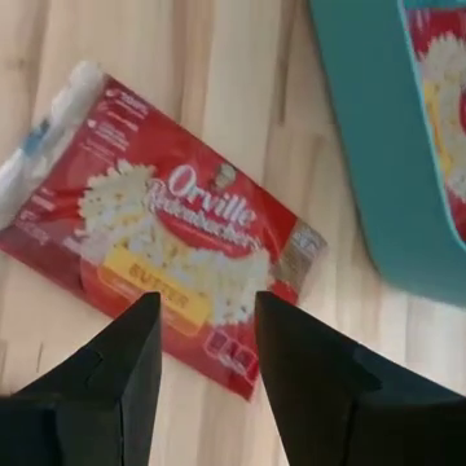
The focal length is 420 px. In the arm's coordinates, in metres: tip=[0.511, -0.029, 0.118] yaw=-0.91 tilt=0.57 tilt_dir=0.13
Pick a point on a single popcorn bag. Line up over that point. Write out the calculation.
Single popcorn bag: pixel (149, 249)
Spot straight below the gripper: (125, 297)
Offset right in the image ≈ 0.010 m
Offset up in the image ≈ 0.025 m
Image right, in the arm's axes = (cos(yaw), sin(yaw)) = (cos(-0.91), sin(-0.91)) = (0.614, -0.790)
Image up, in the arm's axes = (-sin(yaw), cos(yaw)) = (0.790, 0.614)
Move = offset right × image right + offset up × image up = 0.010 × (0.614, -0.790) + 0.025 × (0.790, 0.614) = (0.026, 0.007) m
Target = tip + move = (0.511, -0.029) + (0.026, 0.007) = (0.537, -0.022) m
Distance to move = √(0.026² + 0.007²) = 0.027 m
Lined up to begin with (within 0.02 m)? 0.027 ≥ 0.02, so no
